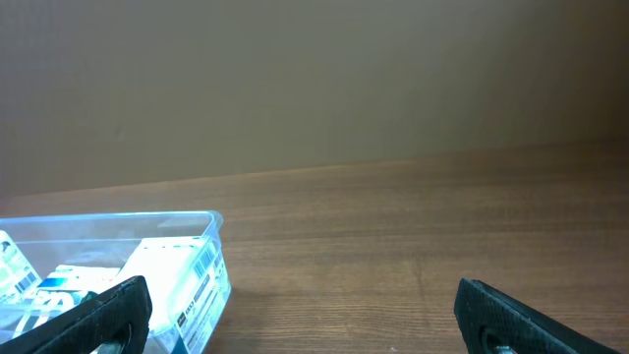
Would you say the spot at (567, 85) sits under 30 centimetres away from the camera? No
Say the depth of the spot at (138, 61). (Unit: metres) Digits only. 0.559
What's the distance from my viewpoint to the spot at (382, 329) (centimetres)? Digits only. 29.2
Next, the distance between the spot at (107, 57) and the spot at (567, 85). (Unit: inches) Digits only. 31.6
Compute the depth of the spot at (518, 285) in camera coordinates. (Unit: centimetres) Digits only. 31.5
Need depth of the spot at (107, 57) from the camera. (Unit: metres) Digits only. 0.560
